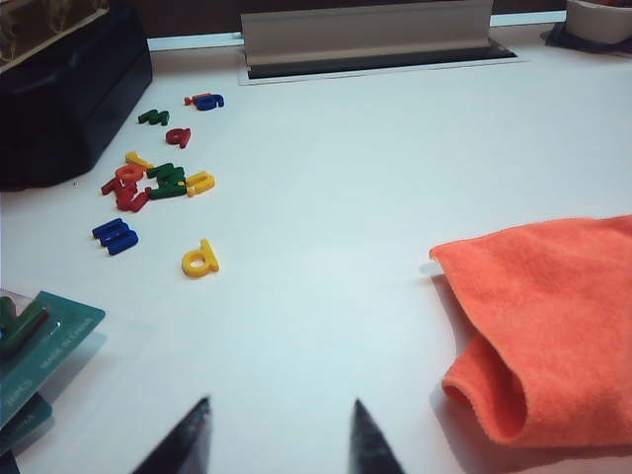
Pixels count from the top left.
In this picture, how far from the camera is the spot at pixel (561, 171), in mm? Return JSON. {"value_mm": 403}
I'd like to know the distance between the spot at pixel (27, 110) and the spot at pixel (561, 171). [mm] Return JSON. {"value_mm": 451}
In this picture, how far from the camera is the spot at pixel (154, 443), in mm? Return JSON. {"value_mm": 223}
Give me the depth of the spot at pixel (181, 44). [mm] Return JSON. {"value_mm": 665}
